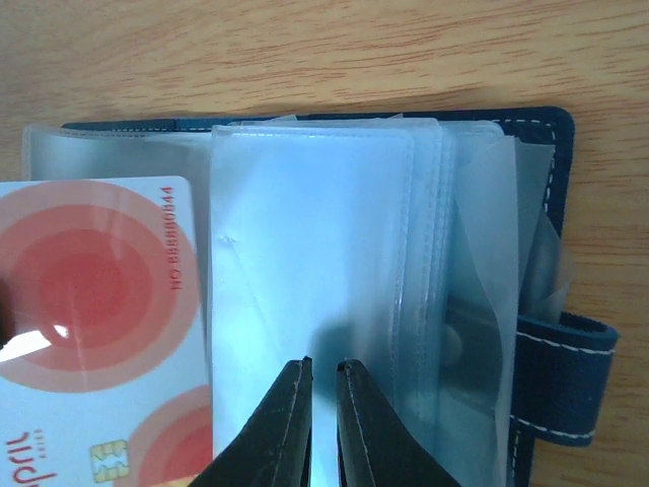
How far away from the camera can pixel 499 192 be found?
7.4 cm

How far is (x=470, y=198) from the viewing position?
77 millimetres

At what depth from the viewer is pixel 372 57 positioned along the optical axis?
9.5 centimetres

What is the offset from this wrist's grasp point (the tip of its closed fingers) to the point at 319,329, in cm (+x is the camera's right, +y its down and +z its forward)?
(-0.1, -1.3, -0.3)

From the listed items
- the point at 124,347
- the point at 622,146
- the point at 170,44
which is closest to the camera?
the point at 622,146

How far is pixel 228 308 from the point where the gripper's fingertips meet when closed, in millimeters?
30

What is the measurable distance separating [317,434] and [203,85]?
3.97 inches

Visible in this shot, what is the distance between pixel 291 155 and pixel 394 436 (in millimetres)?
59

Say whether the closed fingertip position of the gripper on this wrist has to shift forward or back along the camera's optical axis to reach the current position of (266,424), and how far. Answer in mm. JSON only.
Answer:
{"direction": "back", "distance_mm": 31}

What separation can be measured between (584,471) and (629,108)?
7.5 cm

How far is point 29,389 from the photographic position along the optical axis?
93 mm

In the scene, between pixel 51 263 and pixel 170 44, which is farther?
pixel 170 44

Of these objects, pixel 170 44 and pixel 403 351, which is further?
pixel 170 44

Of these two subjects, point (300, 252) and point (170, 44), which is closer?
point (300, 252)

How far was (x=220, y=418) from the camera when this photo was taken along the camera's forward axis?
0.106 meters

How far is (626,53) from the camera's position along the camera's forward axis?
0.074 m

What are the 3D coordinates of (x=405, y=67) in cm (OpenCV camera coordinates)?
(1.9, -4.0, 9.2)

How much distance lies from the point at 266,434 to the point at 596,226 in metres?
0.074

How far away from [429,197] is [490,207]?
0.011 metres

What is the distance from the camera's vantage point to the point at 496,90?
8.4 cm

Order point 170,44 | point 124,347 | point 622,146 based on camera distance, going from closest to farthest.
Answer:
1. point 622,146
2. point 124,347
3. point 170,44

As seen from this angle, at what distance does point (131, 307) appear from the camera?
0.321ft

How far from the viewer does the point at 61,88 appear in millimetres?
146

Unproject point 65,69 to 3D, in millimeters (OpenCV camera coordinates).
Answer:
(-94, -63, 144)

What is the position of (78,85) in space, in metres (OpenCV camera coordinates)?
(-0.087, -0.056, 0.142)

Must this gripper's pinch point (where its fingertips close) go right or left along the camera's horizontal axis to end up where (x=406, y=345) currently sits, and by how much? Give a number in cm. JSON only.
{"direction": "right", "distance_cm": 1.7}

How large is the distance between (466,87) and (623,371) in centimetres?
6.7
